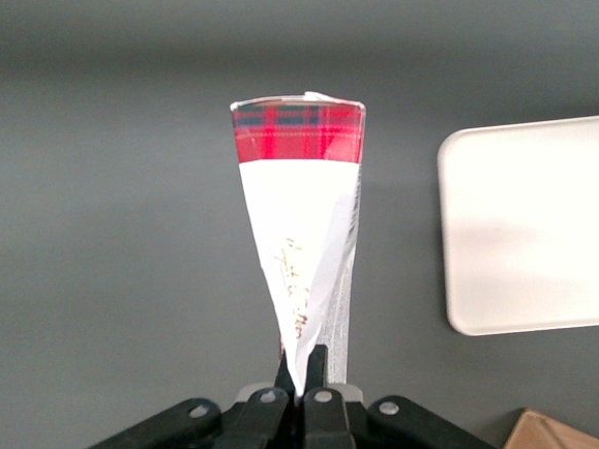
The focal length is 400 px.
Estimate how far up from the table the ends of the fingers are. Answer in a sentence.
I'd estimate 35.6 centimetres.
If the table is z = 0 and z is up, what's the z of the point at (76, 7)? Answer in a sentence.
Its height is 0.0 centimetres.
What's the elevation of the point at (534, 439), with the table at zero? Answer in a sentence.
It's 4.4 centimetres up.
